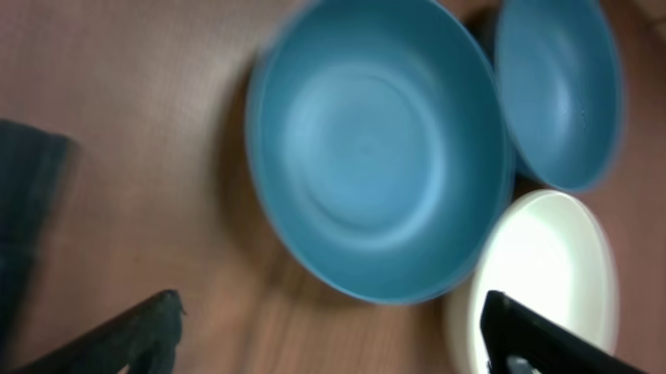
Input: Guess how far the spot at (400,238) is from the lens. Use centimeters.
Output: 25.9 cm.
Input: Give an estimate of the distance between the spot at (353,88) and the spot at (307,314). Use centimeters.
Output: 16.6 cm.
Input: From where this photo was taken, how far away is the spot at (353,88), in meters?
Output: 0.254 m.
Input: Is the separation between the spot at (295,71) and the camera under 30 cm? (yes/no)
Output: Yes.
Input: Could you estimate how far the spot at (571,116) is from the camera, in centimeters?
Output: 36.9 cm.
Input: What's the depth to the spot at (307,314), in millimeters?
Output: 230 mm.
